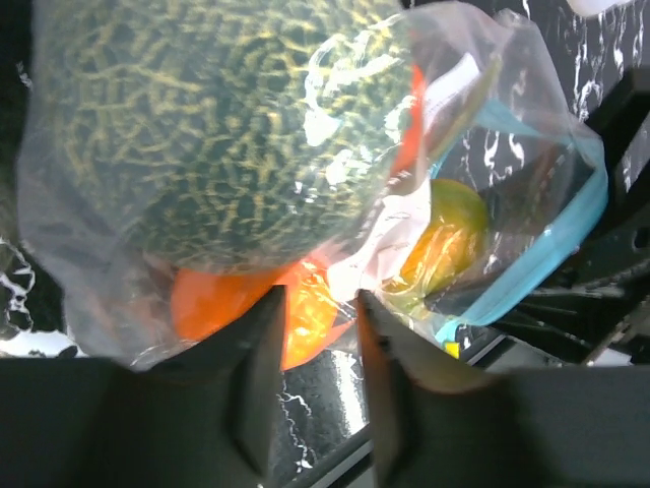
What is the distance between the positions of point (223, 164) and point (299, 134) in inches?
0.76

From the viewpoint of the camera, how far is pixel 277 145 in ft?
0.310

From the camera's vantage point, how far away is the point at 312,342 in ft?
0.574

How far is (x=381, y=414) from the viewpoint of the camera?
94mm

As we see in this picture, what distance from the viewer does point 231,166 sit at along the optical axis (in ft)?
0.307

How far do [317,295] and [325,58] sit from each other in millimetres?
102

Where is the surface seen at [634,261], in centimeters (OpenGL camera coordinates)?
(10.4, -0.5, -13.2)

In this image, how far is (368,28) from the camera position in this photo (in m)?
0.099

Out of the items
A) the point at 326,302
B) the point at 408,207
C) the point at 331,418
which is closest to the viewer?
the point at 408,207

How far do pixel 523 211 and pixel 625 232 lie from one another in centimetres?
5.2

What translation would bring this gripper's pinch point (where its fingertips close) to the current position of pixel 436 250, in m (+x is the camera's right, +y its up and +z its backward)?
(0.057, 0.018, -0.050)

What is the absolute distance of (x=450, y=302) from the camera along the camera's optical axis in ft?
0.674

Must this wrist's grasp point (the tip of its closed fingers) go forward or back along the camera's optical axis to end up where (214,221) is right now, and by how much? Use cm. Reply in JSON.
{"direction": "back", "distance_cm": 4.9}

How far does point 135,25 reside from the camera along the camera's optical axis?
8.4 centimetres

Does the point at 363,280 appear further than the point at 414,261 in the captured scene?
No

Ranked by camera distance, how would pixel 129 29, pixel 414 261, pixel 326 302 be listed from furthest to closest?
pixel 414 261 → pixel 326 302 → pixel 129 29

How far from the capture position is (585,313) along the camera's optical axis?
0.598ft

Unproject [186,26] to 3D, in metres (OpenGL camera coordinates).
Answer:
(-0.030, 0.047, -0.084)

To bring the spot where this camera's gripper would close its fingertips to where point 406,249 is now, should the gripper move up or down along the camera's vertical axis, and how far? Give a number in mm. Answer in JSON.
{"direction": "up", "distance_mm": 18}

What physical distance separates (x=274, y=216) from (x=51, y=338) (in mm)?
142

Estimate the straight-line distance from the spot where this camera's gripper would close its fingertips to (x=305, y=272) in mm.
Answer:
18

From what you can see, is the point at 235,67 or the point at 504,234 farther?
the point at 504,234

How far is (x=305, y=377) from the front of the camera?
273 millimetres

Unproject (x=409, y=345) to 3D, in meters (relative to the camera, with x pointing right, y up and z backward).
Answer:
(0.019, -0.023, -0.091)

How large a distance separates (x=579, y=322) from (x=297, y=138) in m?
0.165

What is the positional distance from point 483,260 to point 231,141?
5.83 inches

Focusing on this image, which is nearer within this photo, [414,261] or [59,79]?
[59,79]
